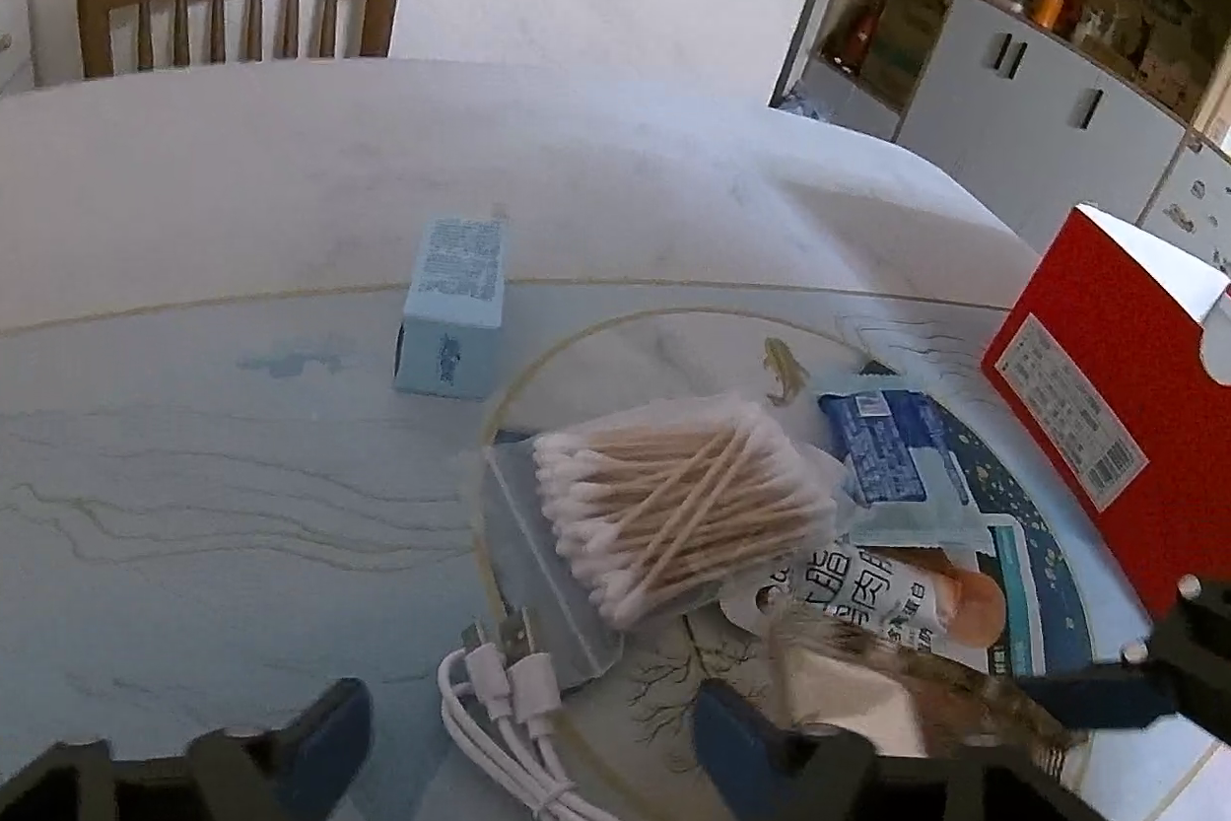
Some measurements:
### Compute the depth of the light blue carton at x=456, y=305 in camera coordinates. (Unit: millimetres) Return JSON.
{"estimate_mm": 226}

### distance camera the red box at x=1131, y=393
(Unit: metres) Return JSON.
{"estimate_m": 0.250}

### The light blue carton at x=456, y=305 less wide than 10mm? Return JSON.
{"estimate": false}

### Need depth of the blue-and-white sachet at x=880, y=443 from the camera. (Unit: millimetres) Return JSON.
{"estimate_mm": 241}

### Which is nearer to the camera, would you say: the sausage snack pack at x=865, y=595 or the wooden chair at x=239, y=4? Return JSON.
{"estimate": "sausage snack pack"}

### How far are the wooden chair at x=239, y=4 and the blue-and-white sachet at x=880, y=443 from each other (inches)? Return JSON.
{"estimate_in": 40.9}

